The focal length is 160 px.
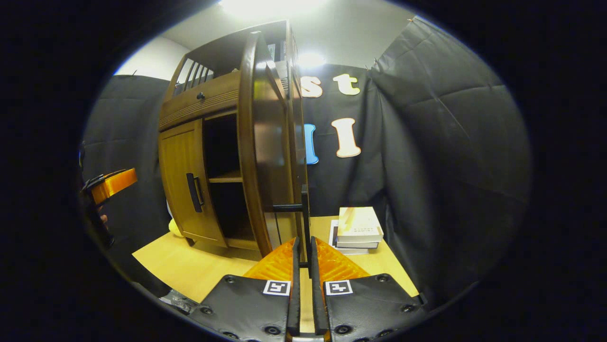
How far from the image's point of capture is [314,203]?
108.6cm

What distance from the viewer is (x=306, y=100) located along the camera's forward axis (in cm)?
100.3

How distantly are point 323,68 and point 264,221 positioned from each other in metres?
1.434

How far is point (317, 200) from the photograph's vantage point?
3.546 feet

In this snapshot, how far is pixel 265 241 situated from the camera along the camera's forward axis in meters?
0.110

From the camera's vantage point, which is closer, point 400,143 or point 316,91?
point 400,143

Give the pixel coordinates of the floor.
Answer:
[189, 266]

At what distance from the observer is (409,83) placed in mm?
530

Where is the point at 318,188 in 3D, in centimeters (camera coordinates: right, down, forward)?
(9.5, 11.6, 106.7)

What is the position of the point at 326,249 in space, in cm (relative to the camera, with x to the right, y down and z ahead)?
(1.7, 6.7, 10.6)

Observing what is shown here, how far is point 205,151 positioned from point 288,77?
35.0cm

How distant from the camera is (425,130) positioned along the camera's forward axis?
1.737 feet

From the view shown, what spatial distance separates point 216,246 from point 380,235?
2.286 ft

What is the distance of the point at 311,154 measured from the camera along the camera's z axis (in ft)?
3.299

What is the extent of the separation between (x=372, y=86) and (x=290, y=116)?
106.5 centimetres

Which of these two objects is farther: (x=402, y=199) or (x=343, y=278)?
(x=402, y=199)

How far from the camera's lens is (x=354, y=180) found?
1058mm

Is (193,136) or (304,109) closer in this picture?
(193,136)
